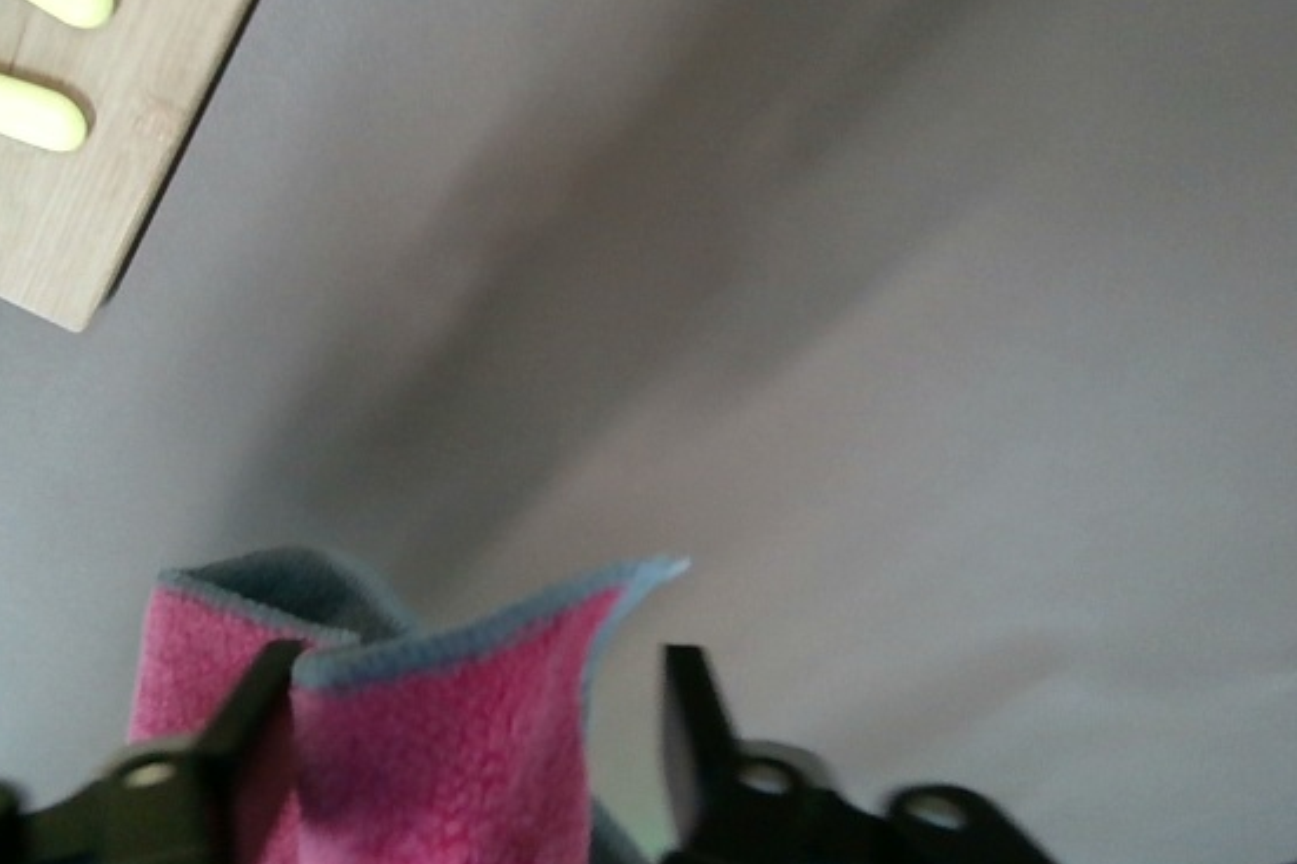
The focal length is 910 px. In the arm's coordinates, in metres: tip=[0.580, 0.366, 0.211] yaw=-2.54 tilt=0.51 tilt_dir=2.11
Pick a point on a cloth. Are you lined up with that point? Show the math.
Cloth: at (427, 780)
Spot straight below the gripper: (489, 688)
Gap right in the picture ~ -0.007 m
Gap up in the picture ~ 0.009 m, ignoring height (the point only appears below the landing spot because of the viewpoint)
Picture right, in the arm's axes = (cos(yaw), sin(yaw)) = (cos(-2.54), sin(-2.54)) = (-0.824, -0.566)
Picture up, in the arm's axes = (-sin(yaw), cos(yaw)) = (0.566, -0.824)
Move = gap right * picture right + gap up * picture up = -0.007 * (-0.824, -0.566) + 0.009 * (0.566, -0.824) = (0.011, -0.003) m
New position = tip + move = (0.580, 0.366) + (0.011, -0.003) = (0.591, 0.363) m
Distance to move = sqrt(0.011**2 + (-0.003)**2) = 0.011 m
Lined up (within 0.02 m)? 0.011 < 0.02, so yes
